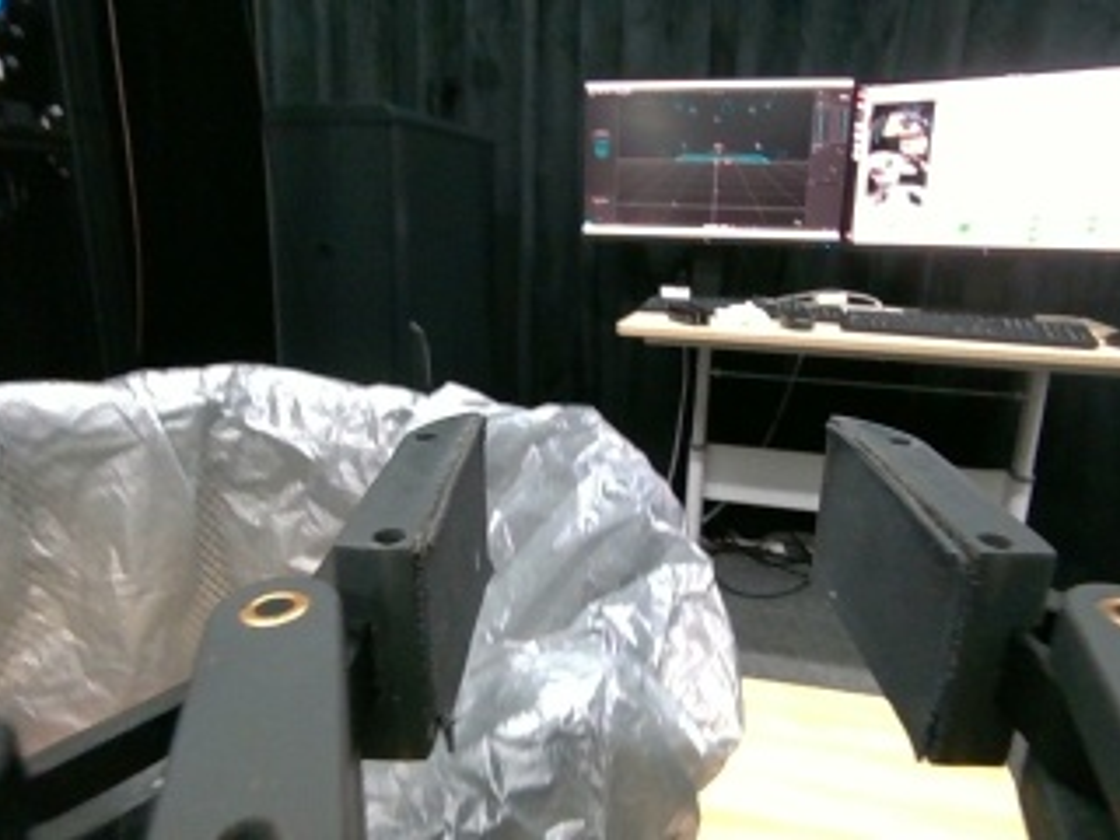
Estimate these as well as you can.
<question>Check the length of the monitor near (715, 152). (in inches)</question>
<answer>I make the monitor near (715, 152) about 23.1 in.</answer>
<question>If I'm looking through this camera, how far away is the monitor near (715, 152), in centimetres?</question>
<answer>Somewhere near 170.9 cm.</answer>
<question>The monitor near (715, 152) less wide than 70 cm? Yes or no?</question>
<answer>yes</answer>
